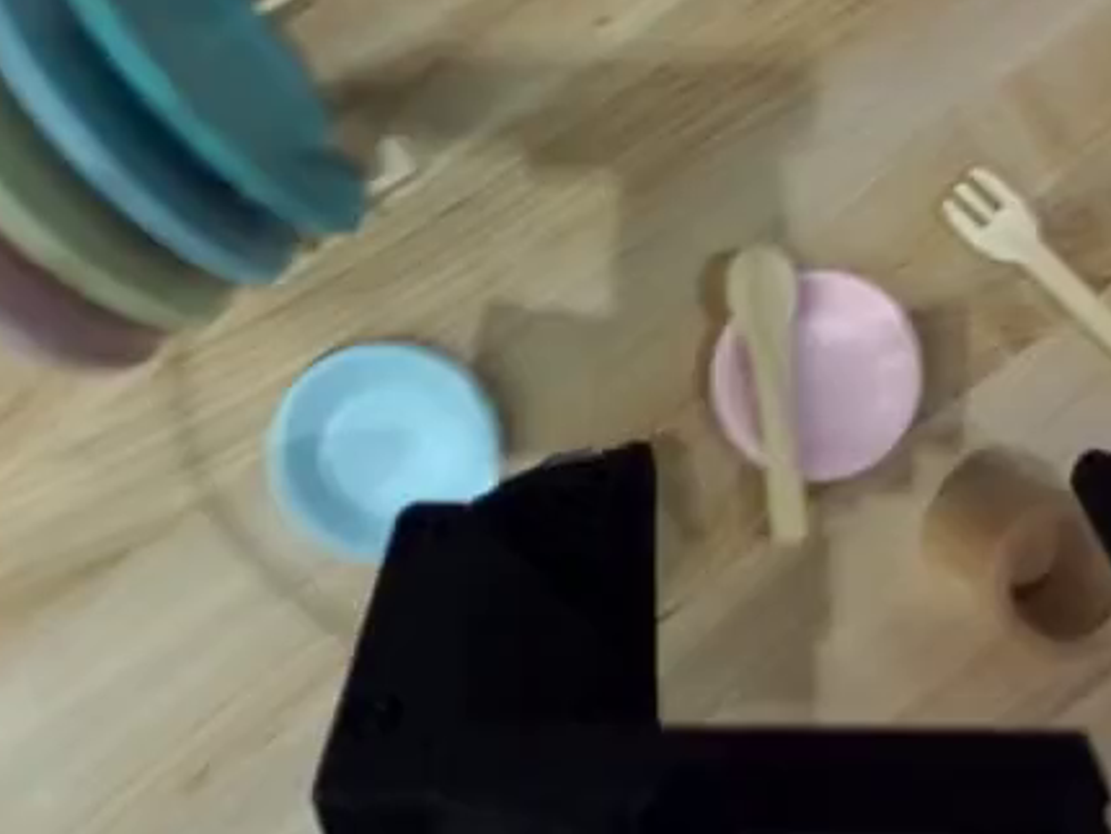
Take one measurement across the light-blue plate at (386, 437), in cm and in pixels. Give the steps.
Physical size ≈ 8.1 cm
Edges: (281, 504), (475, 380)
Size in the image = √((475 - 281)² + (504 - 380)²) = 230 px
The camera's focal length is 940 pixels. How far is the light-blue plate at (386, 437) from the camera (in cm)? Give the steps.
Distance = focal length · physical size / size in the image = 940 · 8.1 / 230 = 33.1 cm
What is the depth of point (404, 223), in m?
0.337
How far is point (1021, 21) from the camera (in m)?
0.357
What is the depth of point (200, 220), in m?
0.238
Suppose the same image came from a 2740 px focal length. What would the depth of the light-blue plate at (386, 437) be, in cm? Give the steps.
Distance = focal length · physical size / size in the image = 2740 · 8.1 / 230 = 96.5 cm
